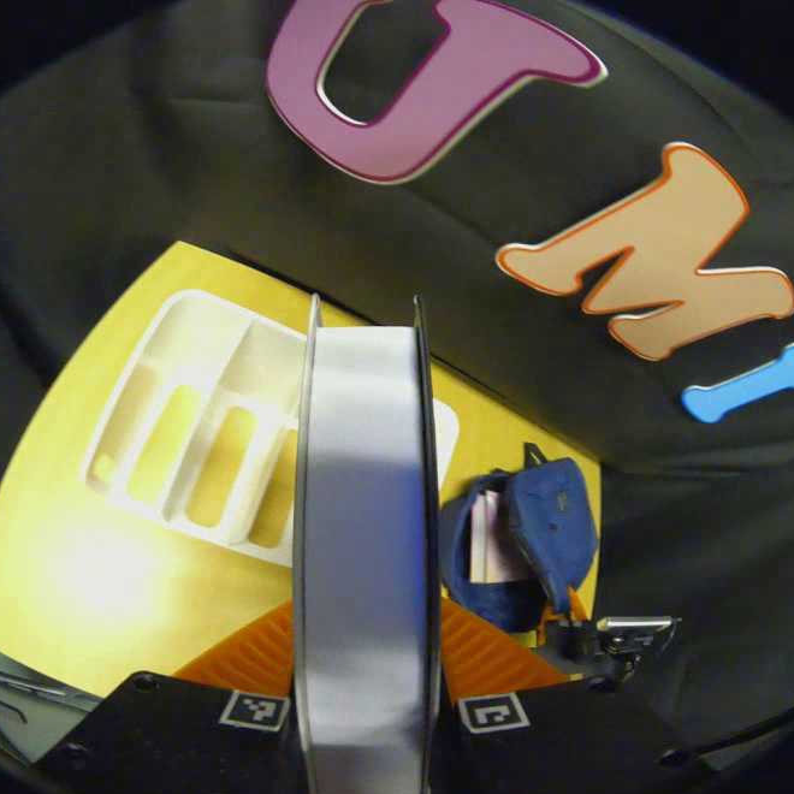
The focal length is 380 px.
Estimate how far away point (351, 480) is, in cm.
11.1
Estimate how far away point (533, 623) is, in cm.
57.9
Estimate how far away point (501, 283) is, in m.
0.419
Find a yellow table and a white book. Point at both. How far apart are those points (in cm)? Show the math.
Yellow table: pixel (86, 578), depth ≈ 35.3 cm
White book: pixel (365, 541), depth ≈ 10.4 cm
Offset across the image ≈ 39.5 cm
Depth offset = 35.3 − 10.4 = 24.9 cm
Total distance = √(offset across the image² + depth offset²) = √(39.5² + 24.9²) = 46.7 cm
